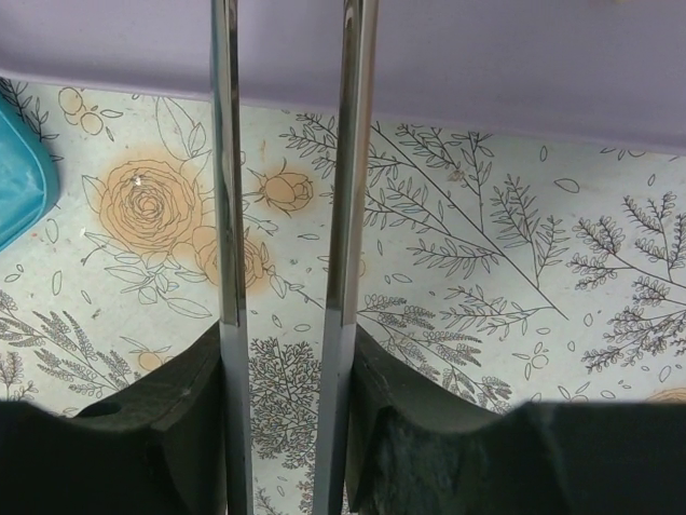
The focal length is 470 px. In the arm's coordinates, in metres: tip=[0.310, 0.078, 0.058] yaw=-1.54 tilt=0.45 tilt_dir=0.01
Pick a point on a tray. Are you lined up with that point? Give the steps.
Tray: pixel (476, 65)
Going straight down, the gripper lands at: (287, 254)
Error right in the picture ~ 0.067 m
Error up in the picture ~ 0.075 m
Picture right, in the arm's axes = (cos(yaw), sin(yaw)) = (cos(-1.54), sin(-1.54)) = (0.031, -1.000)
Picture up, in the arm's axes = (-sin(yaw), cos(yaw)) = (1.000, 0.031)
Move = error right * picture right + error up * picture up = 0.067 * (0.031, -1.000) + 0.075 * (1.000, 0.031) = (0.077, -0.065) m
Target = tip + move = (0.310, 0.078) + (0.077, -0.065) = (0.387, 0.013) m
Distance to move = sqrt(0.077**2 + (-0.065)**2) = 0.101 m
Lined up (within 0.02 m)? 0.101 >= 0.02, so no
